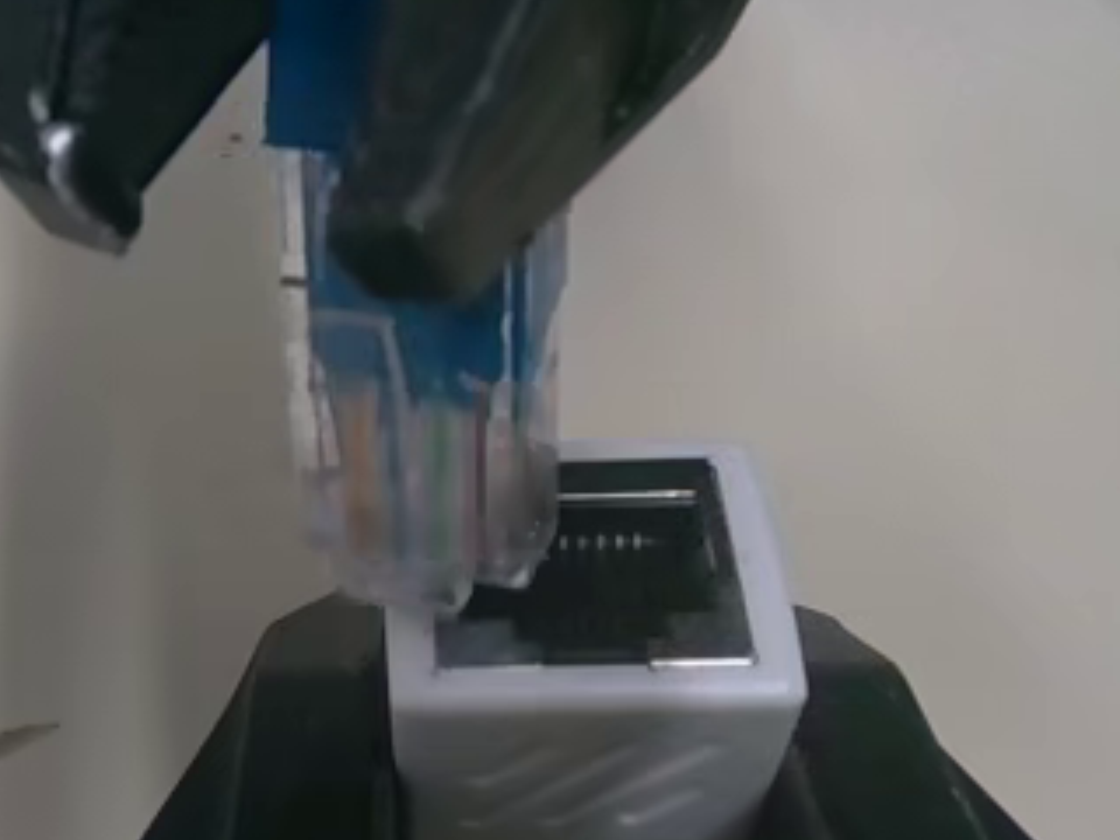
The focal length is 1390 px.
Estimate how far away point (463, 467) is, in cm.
6.1
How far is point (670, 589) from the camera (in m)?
0.07
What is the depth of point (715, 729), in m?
0.07
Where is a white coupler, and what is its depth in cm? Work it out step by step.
Pixel: (596, 708)
Edges: (390, 733), (798, 706)
Span in the image = sqrt((798 - 390)^2 + (733 - 706)^2) = 409 px
Actual span: about 2.0 cm
Distance from the camera = focal length * actual span / span in the image = 1390 * 2.0 / 409 = 6.8 cm
